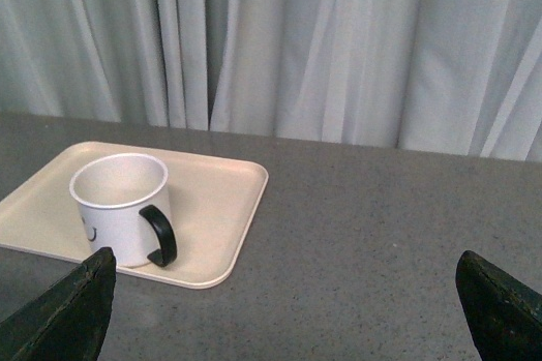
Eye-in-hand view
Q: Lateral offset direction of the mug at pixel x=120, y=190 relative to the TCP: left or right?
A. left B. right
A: A
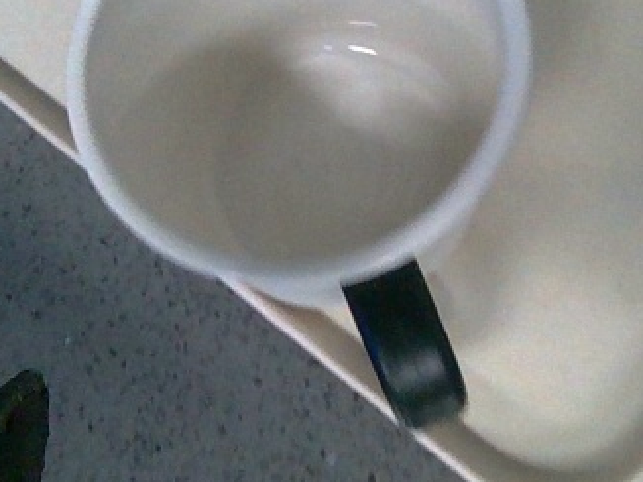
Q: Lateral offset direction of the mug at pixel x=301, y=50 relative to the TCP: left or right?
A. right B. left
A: B
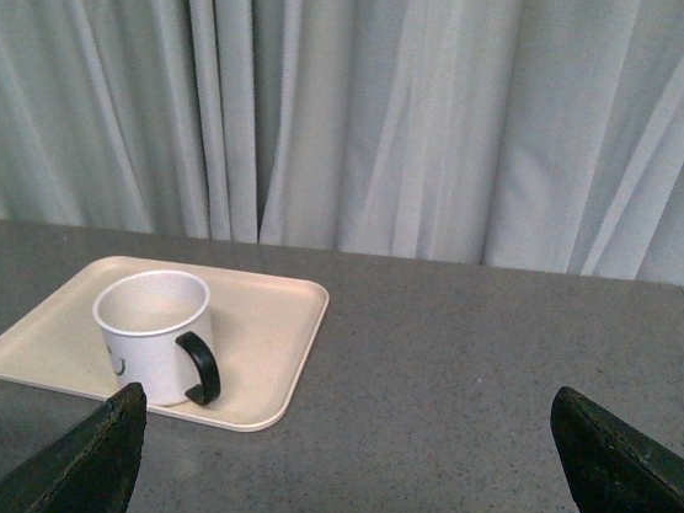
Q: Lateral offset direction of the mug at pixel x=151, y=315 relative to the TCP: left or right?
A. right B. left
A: B
